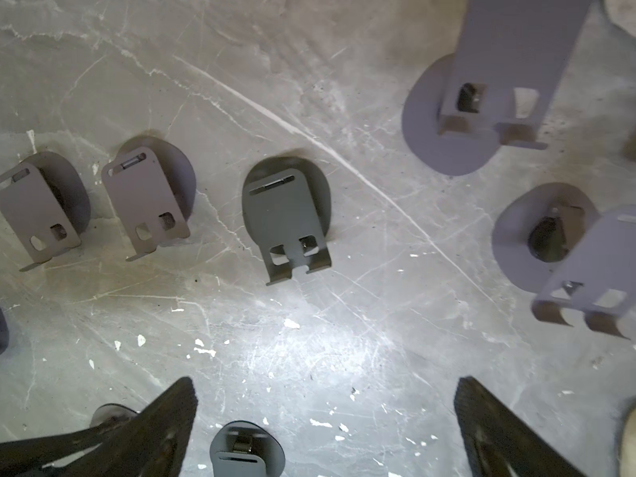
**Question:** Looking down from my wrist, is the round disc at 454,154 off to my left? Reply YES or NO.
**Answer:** NO.

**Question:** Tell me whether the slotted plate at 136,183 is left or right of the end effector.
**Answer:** Left.

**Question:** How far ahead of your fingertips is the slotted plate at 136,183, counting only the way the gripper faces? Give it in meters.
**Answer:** 0.169 meters.

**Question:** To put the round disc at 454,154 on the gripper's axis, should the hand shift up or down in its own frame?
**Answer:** Up.

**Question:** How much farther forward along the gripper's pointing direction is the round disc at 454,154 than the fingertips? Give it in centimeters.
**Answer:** 16.9 centimeters.

